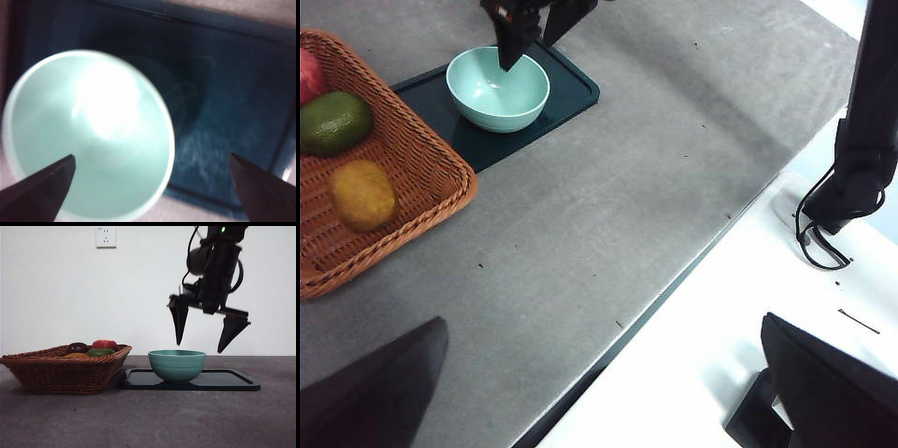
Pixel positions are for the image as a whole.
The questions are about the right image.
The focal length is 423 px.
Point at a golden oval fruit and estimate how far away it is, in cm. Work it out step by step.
Location: (361, 195)
Edges: (349, 162), (376, 229)
Span in pixels = √((376 - 349)² + (229 - 162)²) = 72 px
Real span ≈ 6.8 cm
Depth = focal length × real span / span in pixels = 423 × 6.8 / 72 = 40.0 cm
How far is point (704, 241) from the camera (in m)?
0.529
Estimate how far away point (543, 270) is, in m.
0.460
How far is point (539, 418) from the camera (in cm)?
38.2
